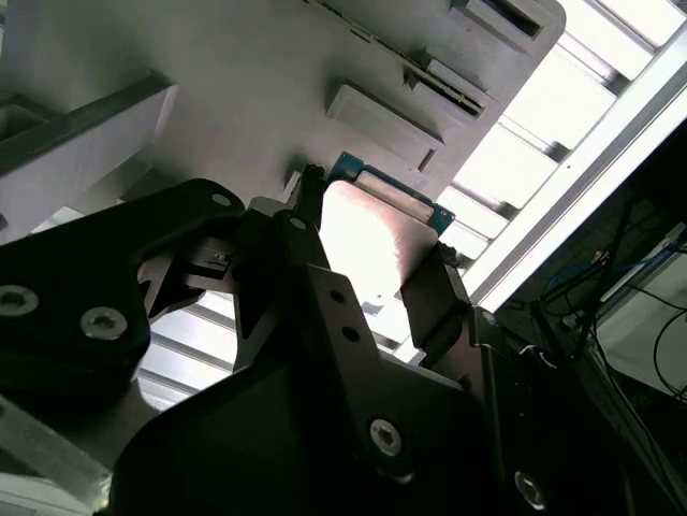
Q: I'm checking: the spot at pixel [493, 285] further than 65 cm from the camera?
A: no
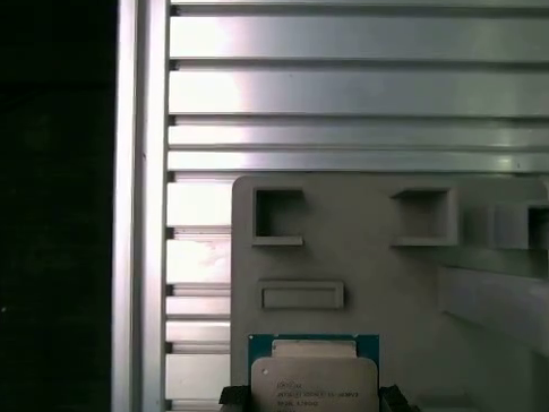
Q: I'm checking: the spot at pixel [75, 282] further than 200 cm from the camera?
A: no
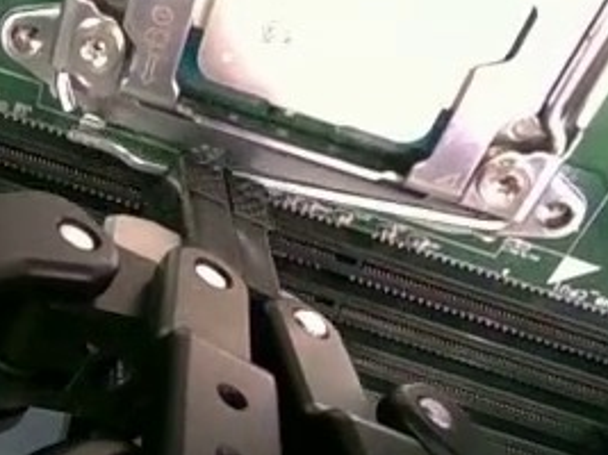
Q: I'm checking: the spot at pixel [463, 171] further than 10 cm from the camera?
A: yes
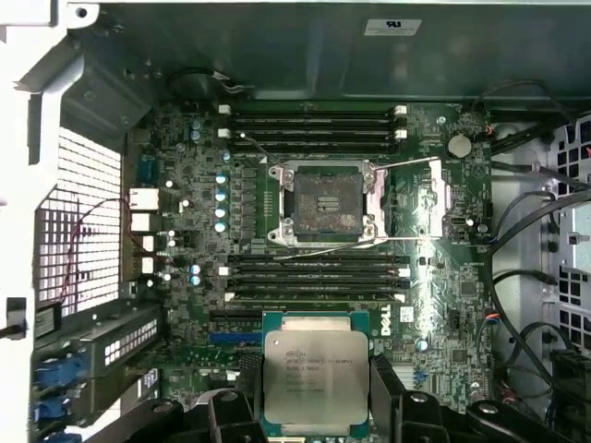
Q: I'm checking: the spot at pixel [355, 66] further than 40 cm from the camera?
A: no
